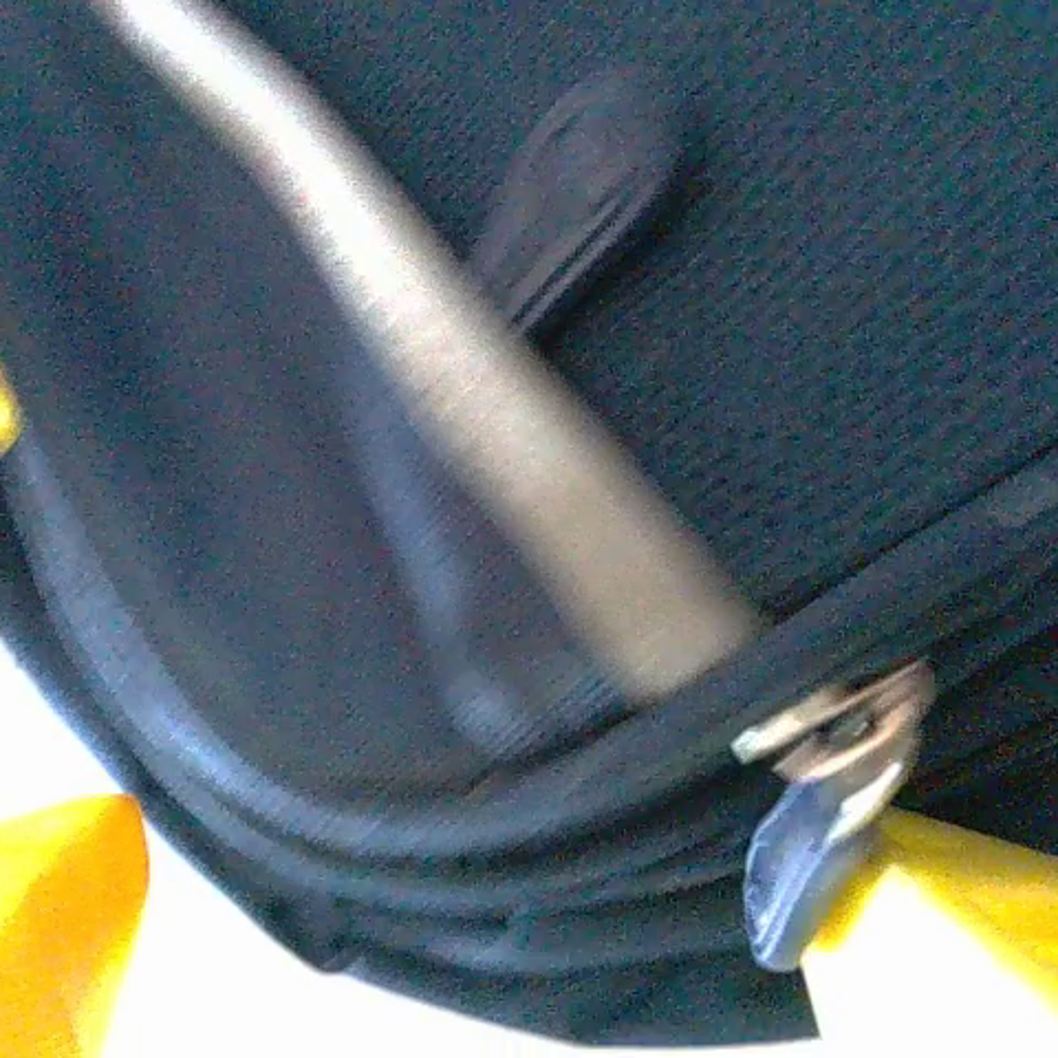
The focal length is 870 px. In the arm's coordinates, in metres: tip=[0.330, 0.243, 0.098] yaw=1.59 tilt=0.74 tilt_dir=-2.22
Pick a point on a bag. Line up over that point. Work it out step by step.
Bag: at (871, 353)
Going straight down, the gripper lands at: (466, 838)
Error right in the picture ≈ 0.040 m
Error up in the picture ≈ 0.048 m
Picture right, in the arm's axes = (cos(yaw), sin(yaw)) = (cos(1.59), sin(1.59)) = (-0.019, 1.000)
Picture up, in the arm's axes = (-sin(yaw), cos(yaw)) = (-1.000, -0.019)
Move = error right × picture right + error up × picture up = 0.040 × (-0.019, 1.000) + 0.048 × (-1.000, -0.019) = (-0.049, 0.039) m
Target = tip + move = (0.330, 0.243) + (-0.049, 0.039) = (0.281, 0.282) m
Distance to move = √((-0.049)² + 0.039²) = 0.063 m
Lined up already (within 0.02 m)? 0.063 ≥ 0.02, so no
